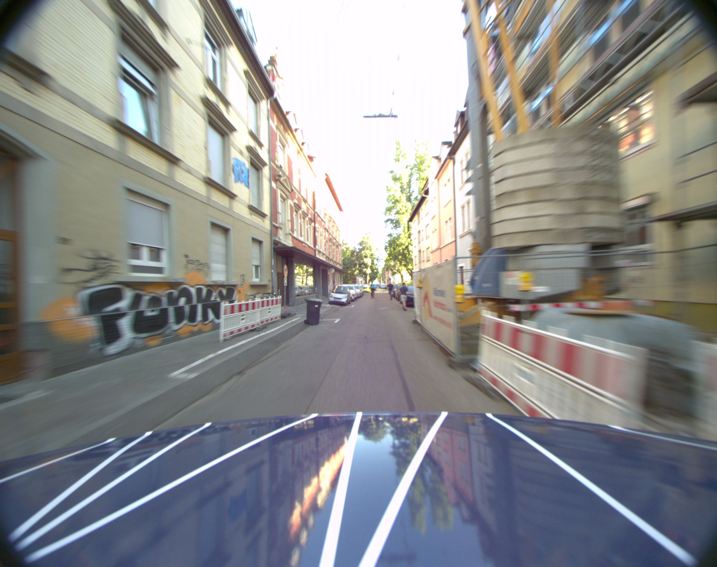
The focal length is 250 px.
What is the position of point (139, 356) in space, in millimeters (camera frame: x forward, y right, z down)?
(5784, -5063, 1613)

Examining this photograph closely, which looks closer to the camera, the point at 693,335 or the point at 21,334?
the point at 21,334

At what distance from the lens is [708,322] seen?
190 inches

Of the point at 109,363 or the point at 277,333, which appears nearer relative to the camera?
the point at 109,363

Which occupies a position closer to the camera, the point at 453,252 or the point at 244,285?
the point at 244,285

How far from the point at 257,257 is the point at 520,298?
37.6ft

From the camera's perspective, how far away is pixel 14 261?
4.10 m

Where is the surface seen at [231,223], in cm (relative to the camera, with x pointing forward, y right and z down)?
(998, -508, -248)

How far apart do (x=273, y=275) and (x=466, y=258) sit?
12.9 meters

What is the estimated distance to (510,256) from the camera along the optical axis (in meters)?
5.27

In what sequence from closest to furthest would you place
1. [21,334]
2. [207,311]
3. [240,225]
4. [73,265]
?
[21,334] → [73,265] → [207,311] → [240,225]

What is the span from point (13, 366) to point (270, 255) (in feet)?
32.8

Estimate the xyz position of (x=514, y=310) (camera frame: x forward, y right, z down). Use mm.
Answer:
(6205, 3801, 603)

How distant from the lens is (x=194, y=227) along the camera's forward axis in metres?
7.91

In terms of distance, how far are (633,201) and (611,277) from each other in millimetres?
2593

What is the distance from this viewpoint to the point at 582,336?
3.51 metres

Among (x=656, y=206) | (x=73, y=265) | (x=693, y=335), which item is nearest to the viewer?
(x=73, y=265)

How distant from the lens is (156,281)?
669 centimetres

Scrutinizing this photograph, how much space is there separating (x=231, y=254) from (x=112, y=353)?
5372 mm

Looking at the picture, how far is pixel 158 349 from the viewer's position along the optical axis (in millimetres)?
6332

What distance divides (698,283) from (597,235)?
2.40 meters

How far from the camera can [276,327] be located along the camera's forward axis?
9.97 metres

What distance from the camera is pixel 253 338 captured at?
8056 mm
